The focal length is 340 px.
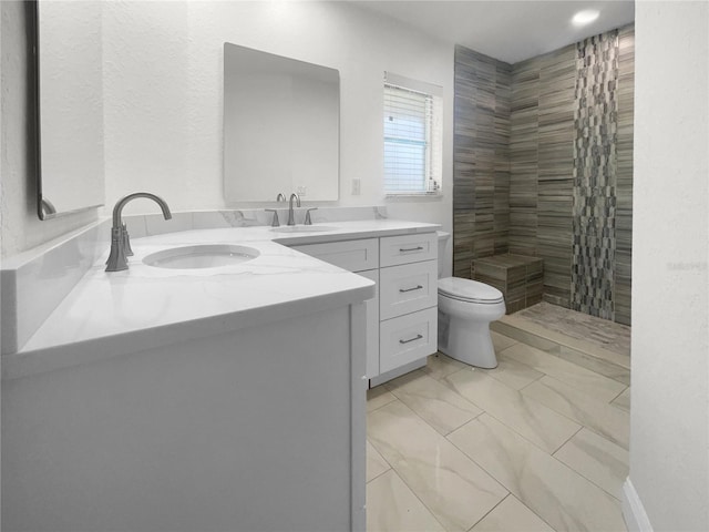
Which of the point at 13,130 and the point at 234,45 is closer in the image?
the point at 13,130

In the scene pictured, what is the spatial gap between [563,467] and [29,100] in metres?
1.93

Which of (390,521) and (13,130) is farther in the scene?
(390,521)

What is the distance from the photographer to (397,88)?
2580 millimetres

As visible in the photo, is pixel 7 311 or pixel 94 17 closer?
pixel 7 311

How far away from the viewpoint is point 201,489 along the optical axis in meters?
0.56

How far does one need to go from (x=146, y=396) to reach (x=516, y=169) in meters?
3.59

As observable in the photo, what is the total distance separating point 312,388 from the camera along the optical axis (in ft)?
2.22

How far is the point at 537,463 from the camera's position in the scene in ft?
4.57

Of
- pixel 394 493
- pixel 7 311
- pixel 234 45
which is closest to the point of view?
pixel 7 311

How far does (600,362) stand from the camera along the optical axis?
85.4 inches

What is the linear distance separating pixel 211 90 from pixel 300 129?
1.75 ft

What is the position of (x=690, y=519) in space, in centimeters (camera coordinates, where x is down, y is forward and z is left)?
(60, 81, -80)

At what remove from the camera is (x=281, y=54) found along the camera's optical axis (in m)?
2.05

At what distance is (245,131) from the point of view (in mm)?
1949

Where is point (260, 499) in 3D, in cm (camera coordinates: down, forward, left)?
(43, 63, 17)

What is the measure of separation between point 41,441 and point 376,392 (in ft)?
5.47

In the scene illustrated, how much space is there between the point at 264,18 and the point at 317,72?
401 mm

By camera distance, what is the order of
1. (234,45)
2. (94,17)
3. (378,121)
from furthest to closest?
1. (378,121)
2. (234,45)
3. (94,17)

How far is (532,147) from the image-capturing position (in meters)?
3.21

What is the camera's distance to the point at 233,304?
60cm

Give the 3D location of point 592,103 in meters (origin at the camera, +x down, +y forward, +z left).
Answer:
(-1.33, 2.79, -1.94)

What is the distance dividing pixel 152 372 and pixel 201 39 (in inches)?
75.6
